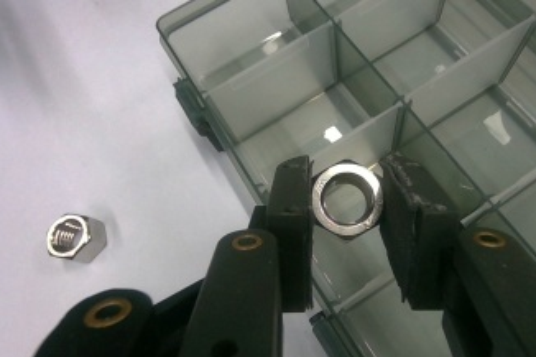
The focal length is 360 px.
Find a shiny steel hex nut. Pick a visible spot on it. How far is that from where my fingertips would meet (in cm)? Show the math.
Where the fingertips would meet: pixel (350, 218), depth ≈ 11.2 cm
Shiny steel hex nut: pixel (76, 236), depth ≈ 16.2 cm
Forward = object depth - fingertip depth = 16.2 - 11.2 = 5.0 cm
Right of the fingertips ≈ -12.1 cm
Down from the fingertips ≈ 1.1 cm
Total distance = sqrt(forward^2 + right^2 + down^2) = sqrt(5.0^2 + (-12.1)^2 + 1.1^2) = 13.1 cm
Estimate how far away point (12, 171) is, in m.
0.190
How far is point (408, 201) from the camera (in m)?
0.080
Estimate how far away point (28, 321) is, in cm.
16.4
